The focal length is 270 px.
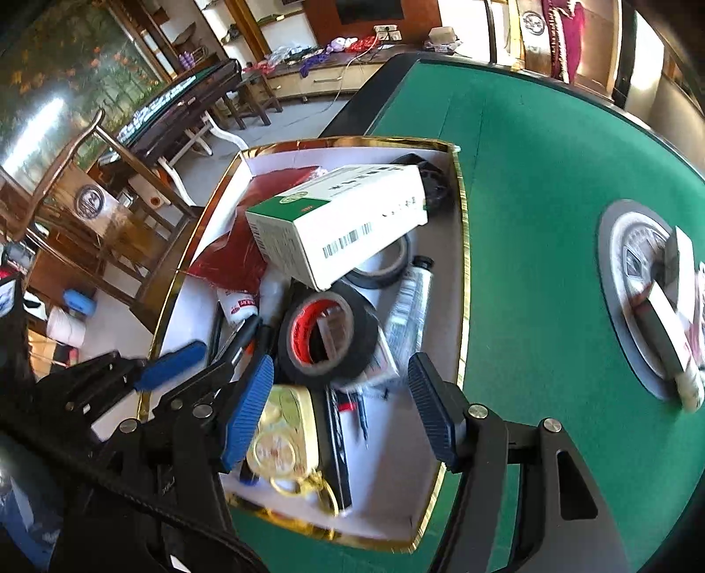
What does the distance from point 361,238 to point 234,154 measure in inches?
78.02

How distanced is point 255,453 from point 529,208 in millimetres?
310

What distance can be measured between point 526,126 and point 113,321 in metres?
2.291

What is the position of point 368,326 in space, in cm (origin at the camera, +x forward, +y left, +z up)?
(15.7, -1.7, -2.1)

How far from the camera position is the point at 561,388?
14.2 cm

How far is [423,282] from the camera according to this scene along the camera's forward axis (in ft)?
0.613

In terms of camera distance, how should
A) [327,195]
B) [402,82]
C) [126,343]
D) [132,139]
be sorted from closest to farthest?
[327,195]
[402,82]
[132,139]
[126,343]

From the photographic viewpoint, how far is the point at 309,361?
168mm

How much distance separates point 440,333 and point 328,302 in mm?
85

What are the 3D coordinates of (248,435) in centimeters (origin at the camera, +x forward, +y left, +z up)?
(8.0, 3.1, -5.0)

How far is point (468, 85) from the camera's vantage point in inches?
12.23

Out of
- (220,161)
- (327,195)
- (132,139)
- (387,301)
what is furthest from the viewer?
(220,161)

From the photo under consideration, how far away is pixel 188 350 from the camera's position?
17.6 cm

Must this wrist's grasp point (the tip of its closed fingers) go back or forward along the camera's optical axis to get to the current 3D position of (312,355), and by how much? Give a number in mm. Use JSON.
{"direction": "forward", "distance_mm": 44}

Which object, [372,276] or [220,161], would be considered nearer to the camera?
[372,276]

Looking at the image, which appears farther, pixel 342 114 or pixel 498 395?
pixel 342 114

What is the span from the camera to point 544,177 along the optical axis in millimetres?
212

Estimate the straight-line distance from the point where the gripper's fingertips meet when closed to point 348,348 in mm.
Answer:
24

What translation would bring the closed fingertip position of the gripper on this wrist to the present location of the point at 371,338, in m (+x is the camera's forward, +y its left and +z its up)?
(0.025, -0.018, 0.009)

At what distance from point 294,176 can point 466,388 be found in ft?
0.819

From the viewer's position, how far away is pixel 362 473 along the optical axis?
0.161m

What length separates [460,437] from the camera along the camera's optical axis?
6.4 centimetres

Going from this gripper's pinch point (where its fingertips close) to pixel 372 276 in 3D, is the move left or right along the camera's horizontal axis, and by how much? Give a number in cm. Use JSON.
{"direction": "right", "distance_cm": 2.5}

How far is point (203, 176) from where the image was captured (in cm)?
170.1

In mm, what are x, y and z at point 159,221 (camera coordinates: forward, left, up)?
(1309, 1062, 410)

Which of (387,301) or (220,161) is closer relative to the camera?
(387,301)

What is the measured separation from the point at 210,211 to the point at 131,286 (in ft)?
5.991
